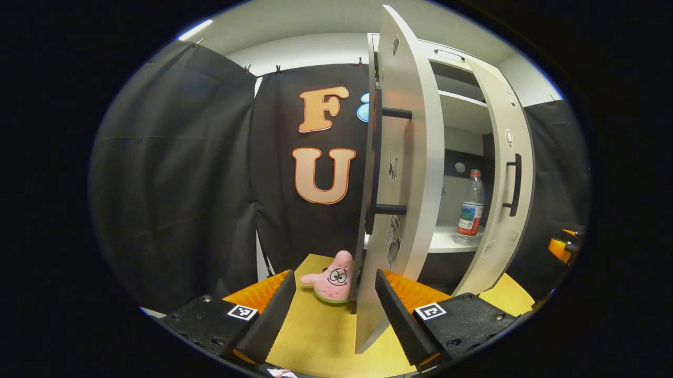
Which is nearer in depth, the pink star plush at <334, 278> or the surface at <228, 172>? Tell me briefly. I'd say the pink star plush at <334, 278>.
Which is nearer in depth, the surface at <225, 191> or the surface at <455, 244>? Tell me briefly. I'd say the surface at <455, 244>.
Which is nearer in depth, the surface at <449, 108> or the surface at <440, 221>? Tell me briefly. I'd say the surface at <449, 108>.
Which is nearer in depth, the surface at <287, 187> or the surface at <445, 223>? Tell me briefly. I'd say the surface at <445, 223>.
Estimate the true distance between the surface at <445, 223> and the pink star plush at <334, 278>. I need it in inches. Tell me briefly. Around 19.1 inches.
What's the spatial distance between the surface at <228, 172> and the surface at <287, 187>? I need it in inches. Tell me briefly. My estimate is 12.8 inches.
